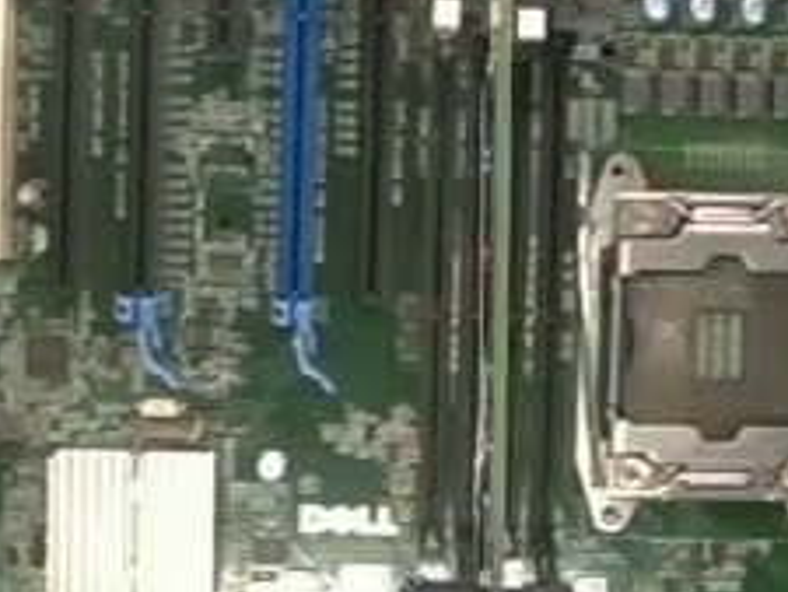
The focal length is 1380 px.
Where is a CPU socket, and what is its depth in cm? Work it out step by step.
Pixel: (723, 355)
Opposite edges: (723, 194), (723, 499)
Apparent size = 499 − 194 = 305 px
Real size ≈ 8.3 cm
Depth = focal length × real size ÷ apparent size = 1380 × 8.3 ÷ 305 = 37.6 cm
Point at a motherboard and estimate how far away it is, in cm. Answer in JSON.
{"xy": [450, 187], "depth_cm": 37.4}
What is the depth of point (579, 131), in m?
0.375
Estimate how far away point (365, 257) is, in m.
0.366
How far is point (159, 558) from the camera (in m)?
0.369
